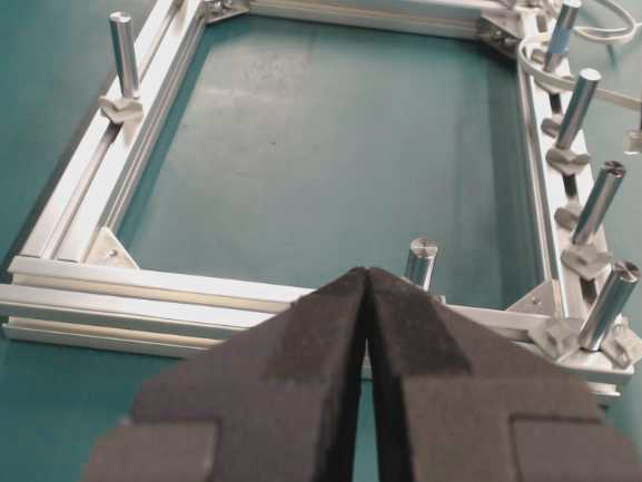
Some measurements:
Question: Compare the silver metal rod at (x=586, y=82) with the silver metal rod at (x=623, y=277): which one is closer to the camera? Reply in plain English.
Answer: the silver metal rod at (x=623, y=277)

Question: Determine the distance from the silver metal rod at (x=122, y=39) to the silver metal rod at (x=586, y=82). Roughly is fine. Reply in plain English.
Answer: Roughly 27cm in a straight line.

